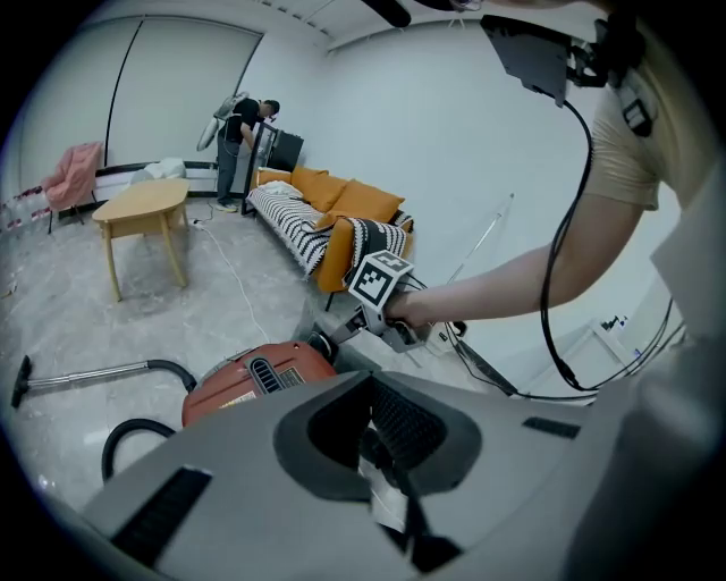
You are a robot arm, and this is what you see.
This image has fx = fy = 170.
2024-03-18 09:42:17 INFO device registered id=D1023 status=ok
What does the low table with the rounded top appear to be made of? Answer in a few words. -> Light-coloured wood.
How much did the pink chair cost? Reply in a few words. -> Can't tell from the photo.
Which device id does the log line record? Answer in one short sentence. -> The log line records device id D1023.
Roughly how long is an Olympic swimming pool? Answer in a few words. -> About 50 metres.
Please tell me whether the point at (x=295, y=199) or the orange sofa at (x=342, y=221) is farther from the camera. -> point at (x=295, y=199)
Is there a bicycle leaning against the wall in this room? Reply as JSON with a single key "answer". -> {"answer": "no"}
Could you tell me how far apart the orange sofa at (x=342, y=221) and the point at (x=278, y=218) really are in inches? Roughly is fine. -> 26
